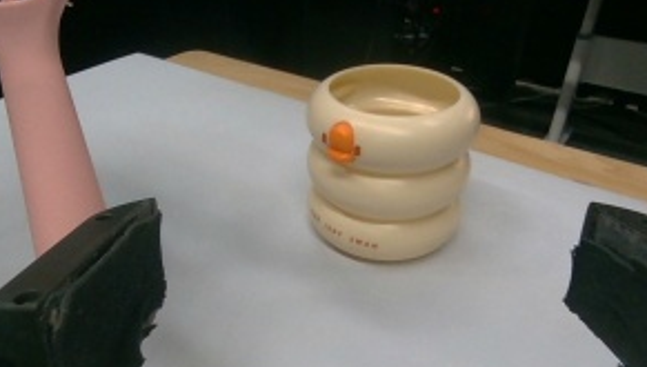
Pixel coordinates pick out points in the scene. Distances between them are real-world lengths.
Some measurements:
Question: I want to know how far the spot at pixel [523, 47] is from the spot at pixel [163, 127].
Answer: 143 cm

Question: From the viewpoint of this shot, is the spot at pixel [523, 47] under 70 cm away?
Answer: no

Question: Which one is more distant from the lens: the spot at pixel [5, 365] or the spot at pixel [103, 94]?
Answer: the spot at pixel [103, 94]

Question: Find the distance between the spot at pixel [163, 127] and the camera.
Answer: 46 cm

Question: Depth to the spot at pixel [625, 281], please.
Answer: 8 cm

